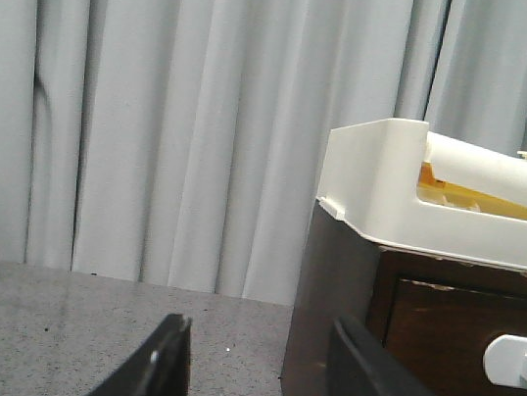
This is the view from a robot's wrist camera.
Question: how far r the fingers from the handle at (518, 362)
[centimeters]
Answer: 21.6 cm, roughly.

